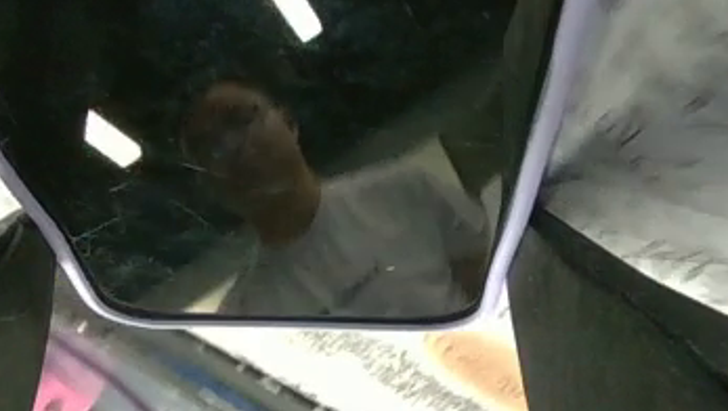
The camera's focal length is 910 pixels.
**Question:** Report the depth value at pixel column 198, row 357. Answer in centimeters. Return JSON.
**Answer:** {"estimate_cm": 41.9}

**Question:** What's the distance to pixel column 225, row 233 from the camera position? Answer in centimeters. Return JSON.
**Answer:** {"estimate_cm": 12.2}

**Question:** Do you think pixel column 502, row 311 or pixel column 131, row 26 is closer to the camera? Return JSON.
**Answer:** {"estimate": "pixel column 131, row 26"}

**Question:** Range to pixel column 240, row 298? Answer in centimeters. Return JSON.
**Answer:** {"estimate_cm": 14.1}

**Question:** what depth is pixel column 705, row 212 at
Answer in centimeters. Return JSON.
**Answer:** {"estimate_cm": 12.7}

**Question:** What's the straight distance from pixel column 5, row 17 over to pixel column 240, row 298? Answer in centimeters. Return JSON.
**Answer:** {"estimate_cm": 6.5}

**Question:** How far off is pixel column 5, row 17 from whoever took this picture? Answer in centimeters. Return JSON.
**Answer:** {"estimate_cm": 8.7}

**Question:** distance pixel column 198, row 357 and pixel column 131, row 26
Answer in centimeters. Return JSON.
**Answer:** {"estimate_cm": 34.6}

